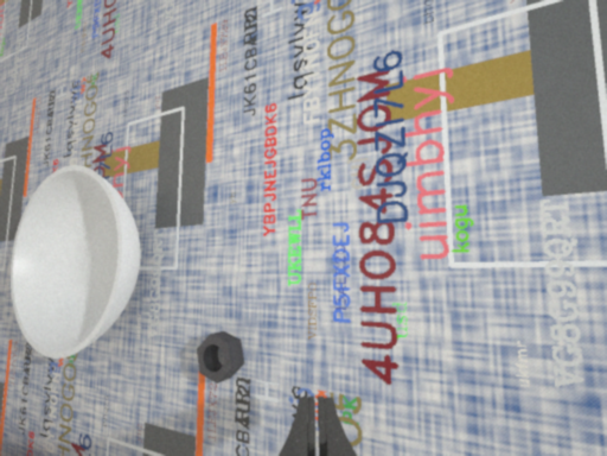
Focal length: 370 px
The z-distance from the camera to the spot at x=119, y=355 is 215 mm.
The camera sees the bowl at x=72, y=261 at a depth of 237 mm.
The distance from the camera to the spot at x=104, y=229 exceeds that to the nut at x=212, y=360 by 51 mm.
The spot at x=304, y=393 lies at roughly 157 mm from the camera.
